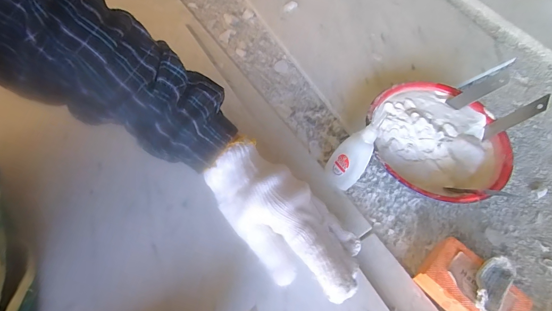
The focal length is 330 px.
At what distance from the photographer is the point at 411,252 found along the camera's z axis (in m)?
0.370

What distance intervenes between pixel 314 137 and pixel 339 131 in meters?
0.036

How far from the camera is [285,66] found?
0.502m

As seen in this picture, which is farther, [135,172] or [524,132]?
[524,132]

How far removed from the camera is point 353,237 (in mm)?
340

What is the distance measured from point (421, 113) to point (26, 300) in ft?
1.508

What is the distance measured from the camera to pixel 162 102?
28.7 centimetres

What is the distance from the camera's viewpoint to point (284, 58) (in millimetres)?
506

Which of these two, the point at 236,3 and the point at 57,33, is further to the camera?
the point at 236,3

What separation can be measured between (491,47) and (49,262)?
64.6 cm

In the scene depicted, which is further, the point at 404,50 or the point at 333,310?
the point at 404,50

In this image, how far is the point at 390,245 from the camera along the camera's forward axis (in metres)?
0.373

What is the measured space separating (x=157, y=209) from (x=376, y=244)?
0.240 m

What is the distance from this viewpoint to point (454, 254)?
0.339 meters

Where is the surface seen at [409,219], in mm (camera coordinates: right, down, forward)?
(156, 74, 391)

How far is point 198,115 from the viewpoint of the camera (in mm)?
301

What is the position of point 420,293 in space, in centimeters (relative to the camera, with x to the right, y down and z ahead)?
(14.7, 14.0, 33.9)

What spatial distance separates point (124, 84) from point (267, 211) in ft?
0.531

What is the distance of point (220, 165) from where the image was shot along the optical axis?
314 mm

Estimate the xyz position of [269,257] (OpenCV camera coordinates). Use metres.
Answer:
(-0.006, 0.093, 0.305)

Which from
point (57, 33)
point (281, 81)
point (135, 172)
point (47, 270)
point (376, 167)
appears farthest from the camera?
point (281, 81)

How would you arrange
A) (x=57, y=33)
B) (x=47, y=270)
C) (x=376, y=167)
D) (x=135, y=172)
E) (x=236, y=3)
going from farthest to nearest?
(x=236, y=3) > (x=376, y=167) > (x=135, y=172) > (x=47, y=270) > (x=57, y=33)

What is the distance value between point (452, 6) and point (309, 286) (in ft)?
1.729
